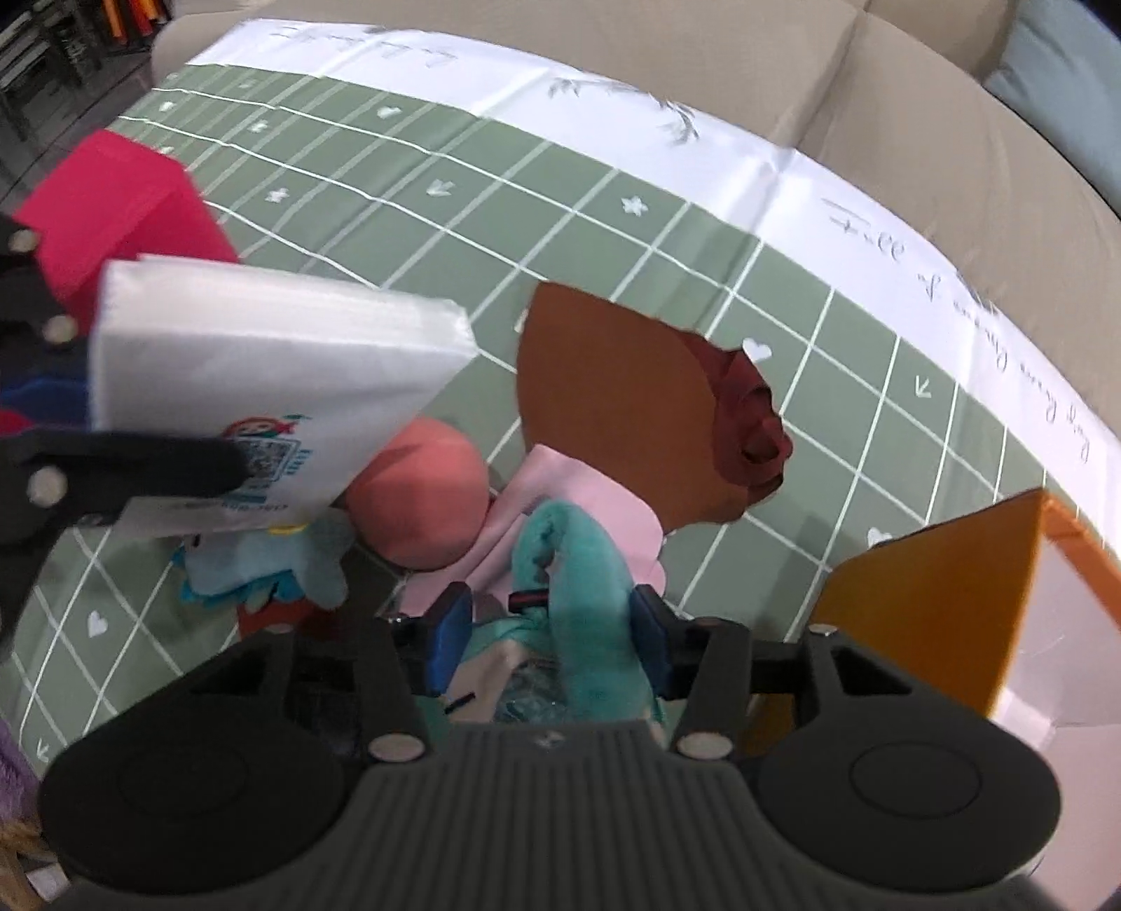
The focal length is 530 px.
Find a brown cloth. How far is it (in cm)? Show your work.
Position in the image: (628, 393)
Opposite edges: (518, 370), (781, 471)
Size in the image = sqrt((781 - 518)^2 + (471 - 370)^2) = 282 px
Actual size: about 11.7 cm
Distance = focal length * actual size / size in the image = 530 * 11.7 / 282 = 22.0 cm
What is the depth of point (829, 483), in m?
0.213
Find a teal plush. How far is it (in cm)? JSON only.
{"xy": [566, 551], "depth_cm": 16.0}
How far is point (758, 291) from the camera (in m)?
0.244
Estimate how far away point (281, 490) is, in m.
0.121
